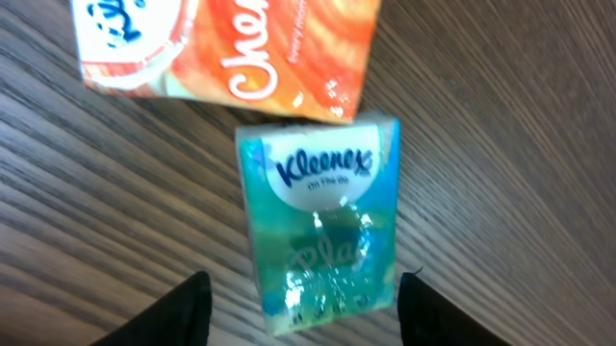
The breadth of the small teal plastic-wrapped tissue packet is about 2.0in.
